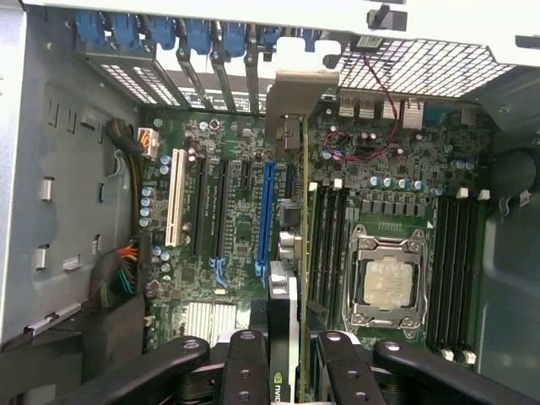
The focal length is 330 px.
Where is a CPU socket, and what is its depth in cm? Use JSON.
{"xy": [385, 295], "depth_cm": 30.2}
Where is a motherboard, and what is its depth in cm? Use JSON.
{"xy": [396, 210], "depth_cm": 30.5}
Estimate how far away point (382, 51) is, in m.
0.203
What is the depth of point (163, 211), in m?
0.303
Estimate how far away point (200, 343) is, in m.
0.098
